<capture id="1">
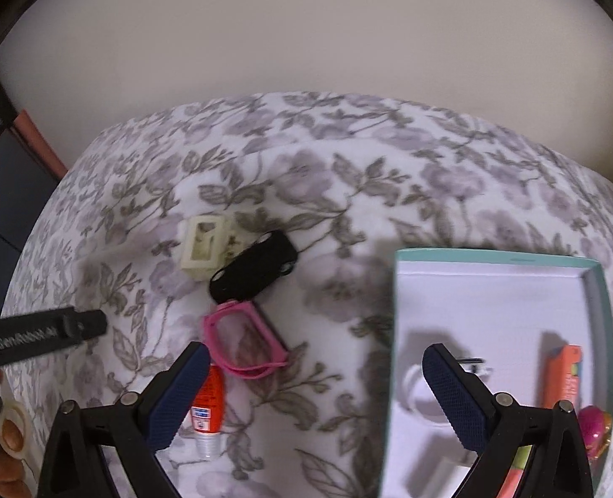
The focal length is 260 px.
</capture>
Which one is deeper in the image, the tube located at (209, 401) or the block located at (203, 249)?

The block

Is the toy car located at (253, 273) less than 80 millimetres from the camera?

No

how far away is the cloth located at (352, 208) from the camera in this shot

Approx. 219 millimetres

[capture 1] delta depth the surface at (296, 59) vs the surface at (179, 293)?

Approx. 101 millimetres

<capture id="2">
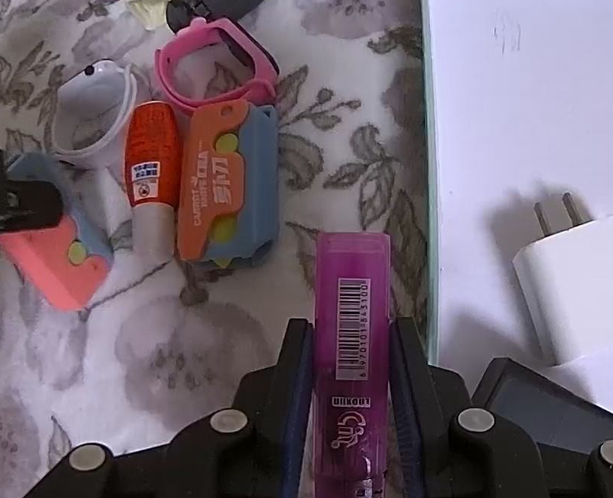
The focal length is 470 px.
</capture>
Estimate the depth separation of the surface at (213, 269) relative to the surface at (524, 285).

Approx. 44 millimetres

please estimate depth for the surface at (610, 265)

Approx. 127 millimetres

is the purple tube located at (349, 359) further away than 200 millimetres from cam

No

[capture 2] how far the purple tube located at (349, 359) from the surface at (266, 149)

Approx. 102 millimetres

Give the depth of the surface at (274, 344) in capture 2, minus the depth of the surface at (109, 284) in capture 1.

-51 millimetres

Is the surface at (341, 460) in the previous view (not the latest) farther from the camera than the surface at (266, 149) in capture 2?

No

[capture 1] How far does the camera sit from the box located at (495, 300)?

Approx. 157 millimetres

